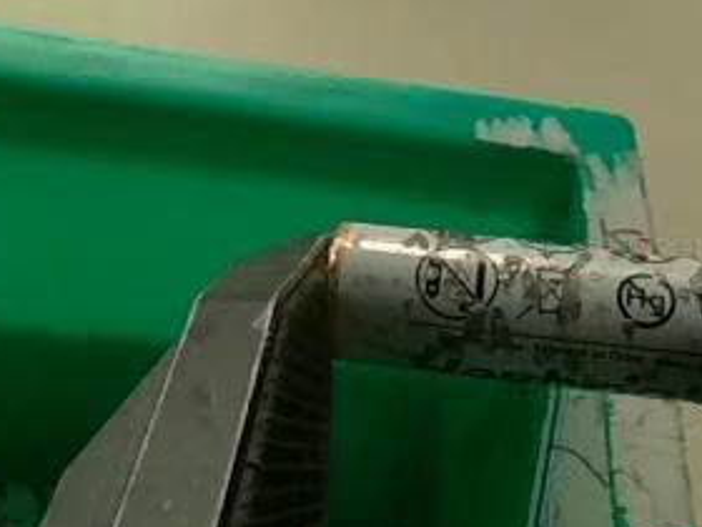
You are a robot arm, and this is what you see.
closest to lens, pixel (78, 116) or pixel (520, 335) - Pixel (520, 335).
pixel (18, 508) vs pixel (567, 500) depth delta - 5.0 cm.
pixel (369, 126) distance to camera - 13.9 cm.
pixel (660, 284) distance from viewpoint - 9.3 cm.
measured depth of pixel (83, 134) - 14.2 cm.
